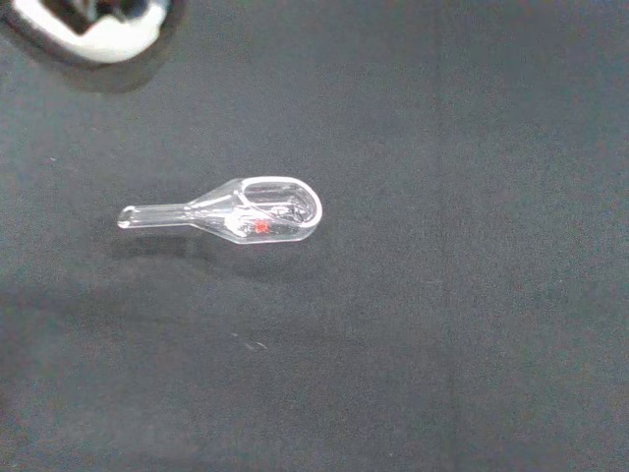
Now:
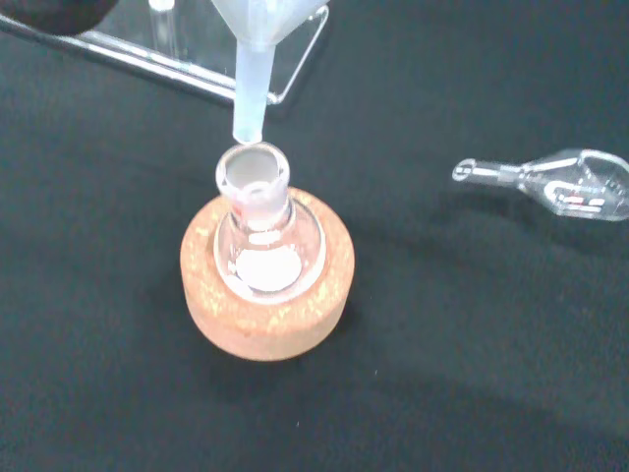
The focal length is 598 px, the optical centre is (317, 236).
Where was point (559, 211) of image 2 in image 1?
[243, 241]
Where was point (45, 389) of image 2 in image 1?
out of view
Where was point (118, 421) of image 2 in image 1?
out of view
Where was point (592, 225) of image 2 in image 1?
[277, 249]
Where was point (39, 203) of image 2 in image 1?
out of view
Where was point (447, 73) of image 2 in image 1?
[130, 105]
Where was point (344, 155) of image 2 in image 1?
out of view
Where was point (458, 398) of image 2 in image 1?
out of view
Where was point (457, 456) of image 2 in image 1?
out of view
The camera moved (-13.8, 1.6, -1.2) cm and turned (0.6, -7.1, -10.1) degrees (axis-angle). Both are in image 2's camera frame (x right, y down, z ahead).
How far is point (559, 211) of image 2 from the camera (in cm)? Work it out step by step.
Same point in image 1: (243, 241)
Lens distortion: small
With the camera's turn undone = (243, 241) rotated by (-0.6, 7.1, 10.1) degrees = (317, 241)
Parallax in x = 317 - 559 = -242 px
Pixels from centre = 317 - 317 = 0 px
Depth = (focal length · move right - pixels from centre · move ahead) / parallax = (598 · (-13.8) - 0 · (-1.2)) / (-242) = (-8252.4 - 0) / (-242) = -8252.4 / (-242) = 34.1 cm
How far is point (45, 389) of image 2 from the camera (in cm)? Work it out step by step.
Same point in image 1: out of view, so can't triangulate
Depth ≈ 25.7 cm
